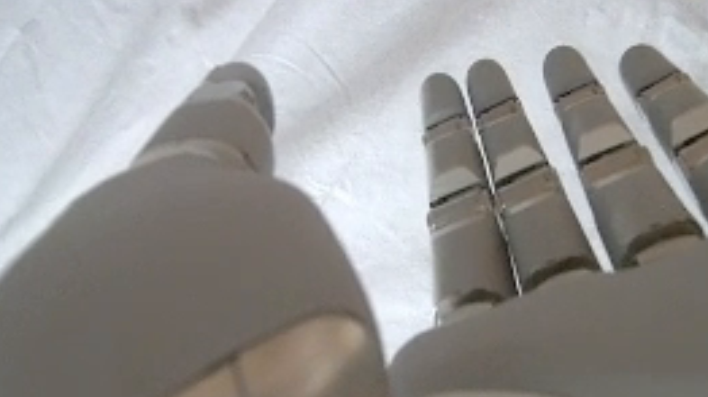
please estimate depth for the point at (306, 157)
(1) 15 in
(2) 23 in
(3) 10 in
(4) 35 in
2
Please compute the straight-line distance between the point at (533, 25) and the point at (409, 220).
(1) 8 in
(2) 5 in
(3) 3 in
1
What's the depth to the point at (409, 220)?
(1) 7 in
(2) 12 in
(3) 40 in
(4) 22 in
4
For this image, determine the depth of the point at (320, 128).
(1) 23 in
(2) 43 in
1
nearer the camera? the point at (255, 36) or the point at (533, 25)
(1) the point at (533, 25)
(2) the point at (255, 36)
1
